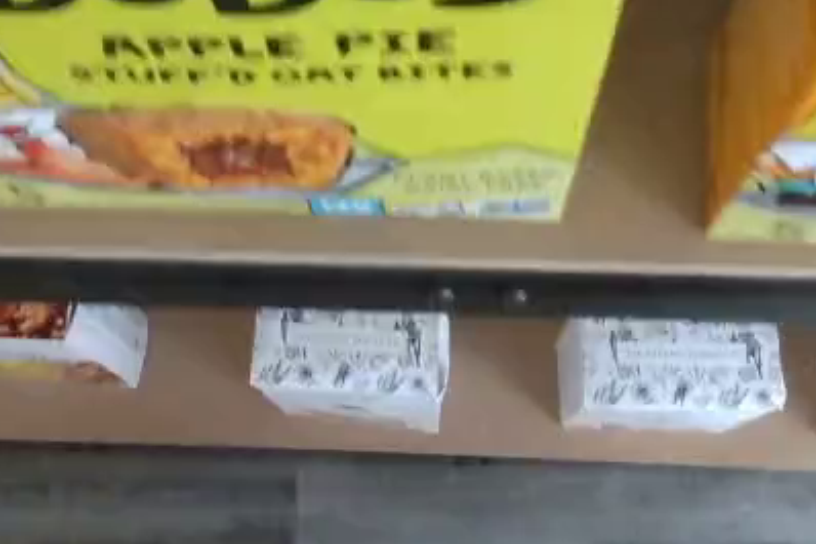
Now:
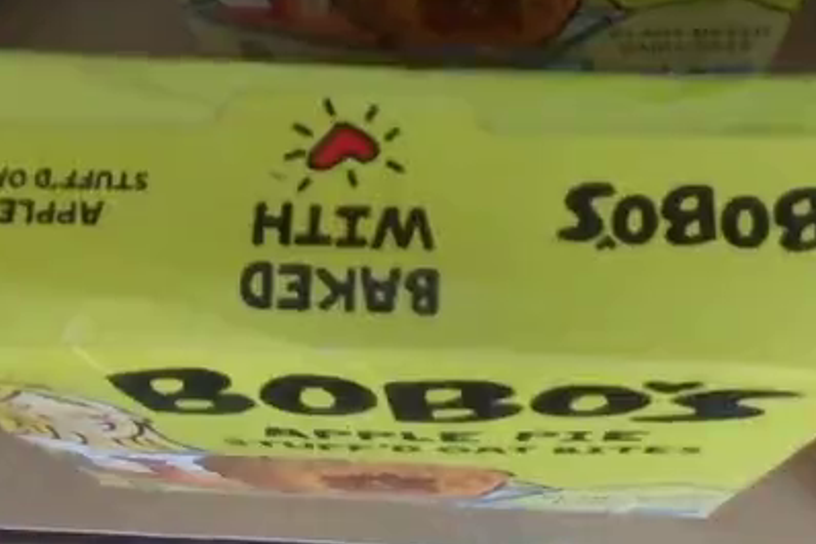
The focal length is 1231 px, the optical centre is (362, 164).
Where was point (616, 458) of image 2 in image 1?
[439, 88]
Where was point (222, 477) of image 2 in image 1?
[88, 157]
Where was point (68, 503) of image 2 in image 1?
out of view
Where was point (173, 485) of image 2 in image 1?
[49, 187]
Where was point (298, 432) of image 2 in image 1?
[133, 44]
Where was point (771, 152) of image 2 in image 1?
out of view
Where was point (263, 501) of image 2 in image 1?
[141, 214]
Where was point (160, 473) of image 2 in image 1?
[30, 156]
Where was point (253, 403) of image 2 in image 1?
out of view
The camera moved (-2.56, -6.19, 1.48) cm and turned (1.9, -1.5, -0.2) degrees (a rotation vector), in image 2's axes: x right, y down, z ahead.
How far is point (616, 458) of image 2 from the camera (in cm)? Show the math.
In image 1: (439, 88)
Lens distortion: small
With the camera's turn undone = (439, 88) rotated by (-1.9, 1.5, 0.2) degrees = (471, 129)
Shift in y = 129 - 458 = -329 px
Pixels from centre = 129 - 164 = -35 px
Depth = (focal length * move down - pixels from centre * move ahead) / shift = (1231 * (-6.19) - (-35) * 1.48) / (-329) = (-7619.89 - (-51.8)) / (-329) = -7568.09 / (-329) = 23.0 cm
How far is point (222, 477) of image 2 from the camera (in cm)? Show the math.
In image 1: (88, 157)
Lens distortion: small
With the camera's turn undone = (88, 157) rotated by (-1.9, 1.5, 0.2) degrees = (122, 197)
Shift in y = 197 - 477 = -280 px
Pixels from centre = 197 - 164 = 33 px
Depth = (focal length * move down - pixels from centre * move ahead) / shift = (1231 * (-6.19) - 33 * 1.48) / (-280) = (-7619.89 - 48.84) / (-280) = -7668.73 / (-280) = 27.4 cm
